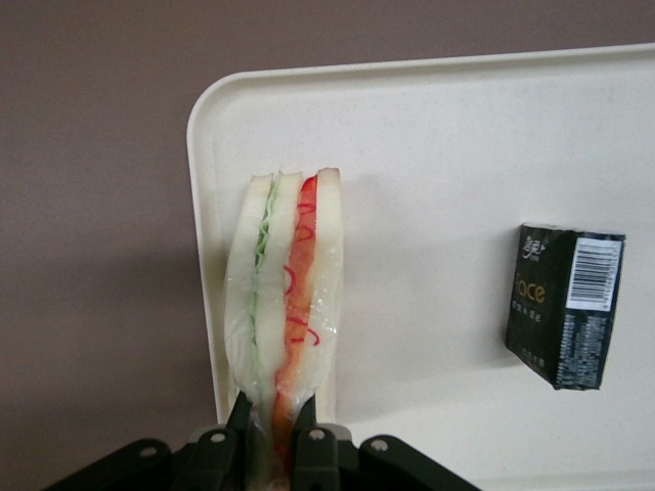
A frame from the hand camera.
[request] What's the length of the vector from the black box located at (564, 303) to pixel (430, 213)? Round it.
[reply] Roughly 3 inches.
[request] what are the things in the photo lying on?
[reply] a white tray
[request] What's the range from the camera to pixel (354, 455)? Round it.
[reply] About 4 inches from the camera.
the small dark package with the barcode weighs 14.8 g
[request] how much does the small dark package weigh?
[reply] the small dark package weighs 14.8 g.
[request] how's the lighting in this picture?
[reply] a bit dim, with soft shadows
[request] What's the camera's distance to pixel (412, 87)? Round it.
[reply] Depth: 9 inches.
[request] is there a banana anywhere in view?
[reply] no, there isn't
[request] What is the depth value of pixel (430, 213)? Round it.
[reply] Close to 9 inches.
